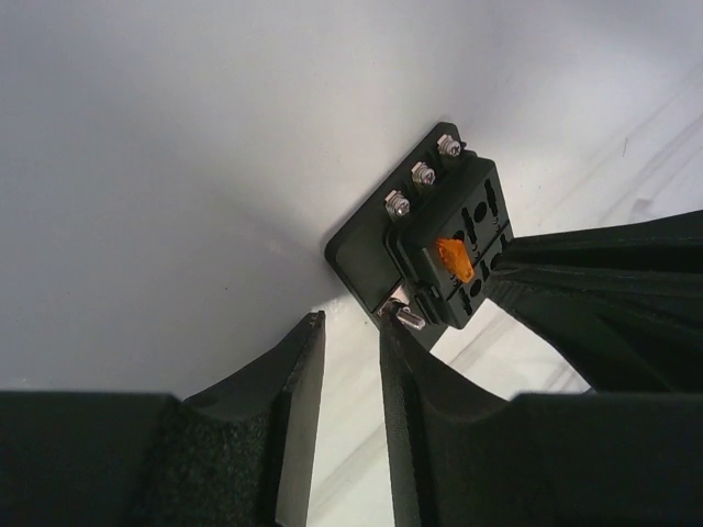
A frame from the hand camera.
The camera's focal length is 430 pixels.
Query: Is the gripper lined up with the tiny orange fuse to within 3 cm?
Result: nope
